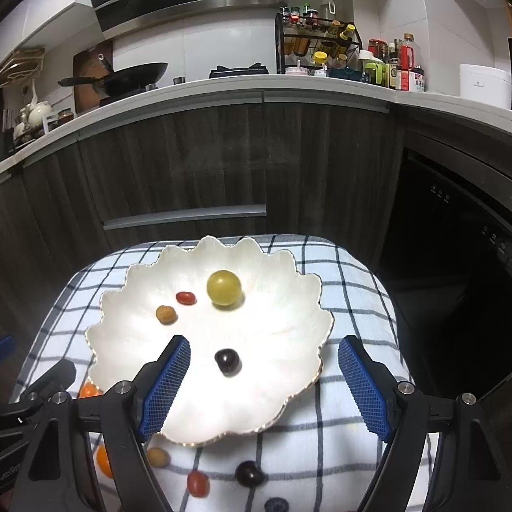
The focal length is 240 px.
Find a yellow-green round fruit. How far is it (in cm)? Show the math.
Location: (224, 288)
Edges: (224, 269), (224, 305)
Size in the image = 305 − 269 = 36 px
Actual size ≈ 4.8 cm
Depth = focal length × actual size / size in the image = 240 × 4.8 / 36 = 32.0 cm
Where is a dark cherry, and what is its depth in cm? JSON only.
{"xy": [249, 473], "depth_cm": 15.6}
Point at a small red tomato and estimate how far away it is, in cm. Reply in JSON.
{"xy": [186, 297], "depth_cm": 33.3}
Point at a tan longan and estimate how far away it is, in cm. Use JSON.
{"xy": [166, 314], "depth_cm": 30.2}
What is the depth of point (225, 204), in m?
0.710
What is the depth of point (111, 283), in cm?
38.2
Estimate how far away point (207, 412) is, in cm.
21.5
